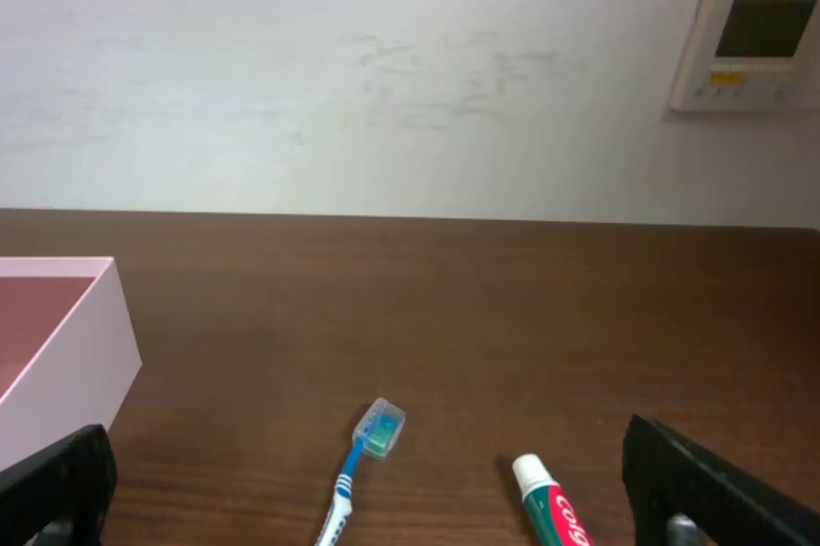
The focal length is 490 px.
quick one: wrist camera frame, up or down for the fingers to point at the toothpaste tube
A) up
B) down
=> B)
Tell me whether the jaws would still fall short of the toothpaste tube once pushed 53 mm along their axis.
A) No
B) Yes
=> B)
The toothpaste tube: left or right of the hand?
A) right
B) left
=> A)
